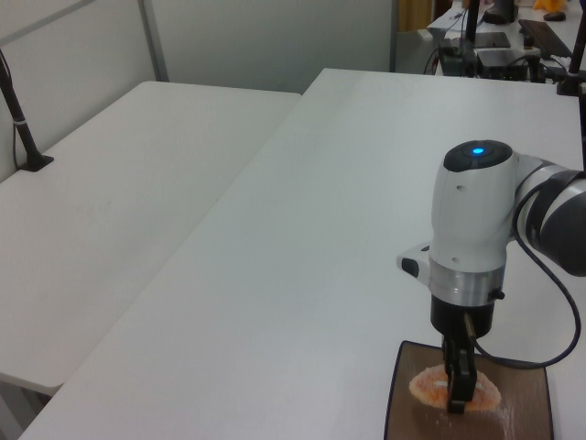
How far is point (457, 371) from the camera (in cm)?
66.8
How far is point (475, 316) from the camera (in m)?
0.66
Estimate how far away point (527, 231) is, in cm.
62.0
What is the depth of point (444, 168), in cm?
60.9
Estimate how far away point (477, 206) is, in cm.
58.9
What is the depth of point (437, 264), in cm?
65.0
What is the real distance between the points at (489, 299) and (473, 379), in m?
0.10
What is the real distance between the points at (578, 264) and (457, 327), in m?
0.16
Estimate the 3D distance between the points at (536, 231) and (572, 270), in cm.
5.4
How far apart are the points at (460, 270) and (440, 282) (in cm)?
3.1
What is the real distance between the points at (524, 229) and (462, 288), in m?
0.09
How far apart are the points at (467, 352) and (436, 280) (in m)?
0.10
